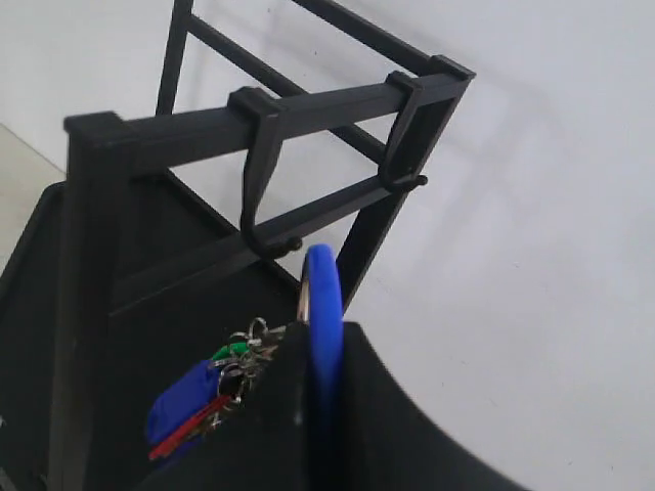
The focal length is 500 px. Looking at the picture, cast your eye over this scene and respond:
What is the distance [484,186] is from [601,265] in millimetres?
103

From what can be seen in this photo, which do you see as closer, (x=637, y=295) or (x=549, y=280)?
(x=637, y=295)

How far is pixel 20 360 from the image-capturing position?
0.29 metres

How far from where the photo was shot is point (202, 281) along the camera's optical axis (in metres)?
0.18

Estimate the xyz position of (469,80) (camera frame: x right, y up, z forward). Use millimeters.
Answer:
(75, 76, 267)

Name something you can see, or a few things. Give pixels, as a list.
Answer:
- black prong [268,241]

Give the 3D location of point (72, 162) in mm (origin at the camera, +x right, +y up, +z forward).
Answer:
(-56, 14, 113)

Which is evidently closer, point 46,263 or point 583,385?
point 46,263

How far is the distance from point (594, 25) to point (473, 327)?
0.857ft

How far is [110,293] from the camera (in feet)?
0.46

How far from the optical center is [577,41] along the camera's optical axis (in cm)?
34.3

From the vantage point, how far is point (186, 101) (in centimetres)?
53.7

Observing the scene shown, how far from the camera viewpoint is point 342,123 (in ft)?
0.61

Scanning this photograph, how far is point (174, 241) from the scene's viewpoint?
1.348ft

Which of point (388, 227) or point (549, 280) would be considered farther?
point (549, 280)

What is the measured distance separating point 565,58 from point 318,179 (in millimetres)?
230

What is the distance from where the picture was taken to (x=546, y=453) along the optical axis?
471 millimetres

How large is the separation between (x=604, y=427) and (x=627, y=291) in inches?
5.20
